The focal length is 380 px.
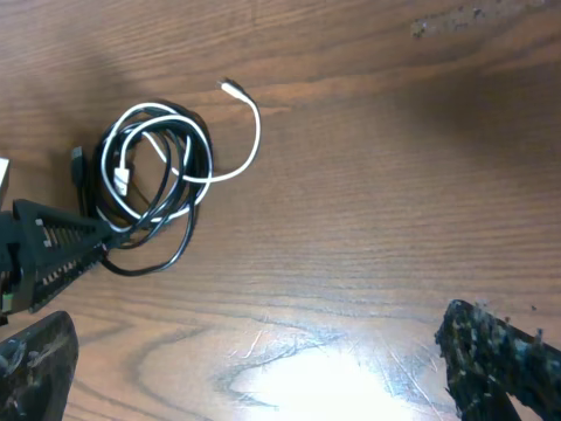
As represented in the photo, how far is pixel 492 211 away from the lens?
26.6cm

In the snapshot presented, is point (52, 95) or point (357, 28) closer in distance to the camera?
point (357, 28)

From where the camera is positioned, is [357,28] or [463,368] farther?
[357,28]

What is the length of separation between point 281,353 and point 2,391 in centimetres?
25.3

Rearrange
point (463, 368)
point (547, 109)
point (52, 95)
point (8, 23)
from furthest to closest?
point (8, 23) > point (52, 95) > point (547, 109) > point (463, 368)

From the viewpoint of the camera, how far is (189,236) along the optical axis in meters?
0.334

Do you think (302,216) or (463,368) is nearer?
(463,368)

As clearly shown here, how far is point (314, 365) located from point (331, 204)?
0.406 feet

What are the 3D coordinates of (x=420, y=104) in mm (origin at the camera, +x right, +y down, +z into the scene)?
(102, -78, 287)

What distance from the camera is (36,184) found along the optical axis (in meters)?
0.406

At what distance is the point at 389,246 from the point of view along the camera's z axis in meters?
0.284

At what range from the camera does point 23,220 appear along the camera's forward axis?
0.884 feet

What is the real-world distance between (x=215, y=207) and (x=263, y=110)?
3.69 inches

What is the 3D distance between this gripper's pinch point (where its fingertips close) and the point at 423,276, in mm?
210

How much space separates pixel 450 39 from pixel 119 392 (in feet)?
1.337

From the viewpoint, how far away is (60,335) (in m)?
0.085

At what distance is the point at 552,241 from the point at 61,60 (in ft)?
1.615

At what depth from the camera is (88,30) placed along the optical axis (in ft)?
1.326

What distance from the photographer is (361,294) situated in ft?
0.939

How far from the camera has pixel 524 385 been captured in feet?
0.241

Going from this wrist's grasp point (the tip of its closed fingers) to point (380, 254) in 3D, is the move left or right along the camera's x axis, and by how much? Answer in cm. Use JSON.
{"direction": "right", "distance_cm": 8.1}

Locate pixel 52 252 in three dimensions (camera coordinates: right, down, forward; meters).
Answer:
(-0.174, 0.032, 0.274)

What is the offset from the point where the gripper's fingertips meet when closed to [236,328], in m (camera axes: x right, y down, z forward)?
(-0.028, 0.063, 0.220)

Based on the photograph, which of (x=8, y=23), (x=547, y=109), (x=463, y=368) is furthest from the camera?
(x=8, y=23)

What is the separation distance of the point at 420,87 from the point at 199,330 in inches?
10.37

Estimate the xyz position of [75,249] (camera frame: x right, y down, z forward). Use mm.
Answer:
(-164, 31, 290)

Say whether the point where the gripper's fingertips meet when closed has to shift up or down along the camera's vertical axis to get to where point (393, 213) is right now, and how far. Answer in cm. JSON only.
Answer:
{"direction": "up", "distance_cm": 3.2}
